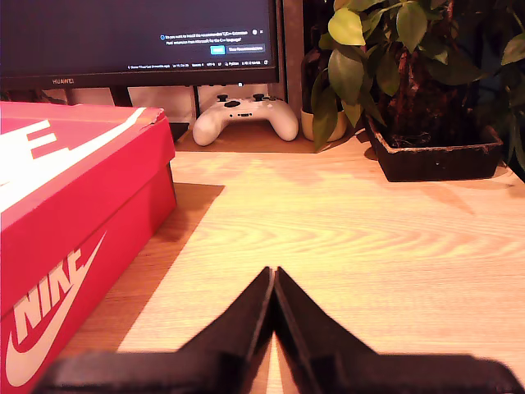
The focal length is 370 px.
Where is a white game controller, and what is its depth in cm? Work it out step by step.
Position in the image: (261, 107)
Endpoints: (196, 121), (293, 115)
Apparent size = sqrt((293 - 196)^2 + (121 - 115)^2) = 97 px
Physical size: about 14.5 cm
Distance = focal length * physical size / apparent size = 370 * 14.5 / 97 = 55.3 cm
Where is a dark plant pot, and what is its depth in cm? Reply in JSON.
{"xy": [469, 162], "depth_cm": 40.5}
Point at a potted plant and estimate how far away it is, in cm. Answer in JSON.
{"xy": [438, 73], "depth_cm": 38.8}
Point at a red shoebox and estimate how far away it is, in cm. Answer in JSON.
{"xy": [86, 184], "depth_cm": 26.7}
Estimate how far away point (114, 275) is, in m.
0.319
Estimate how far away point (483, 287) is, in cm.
28.5
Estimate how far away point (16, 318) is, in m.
0.222
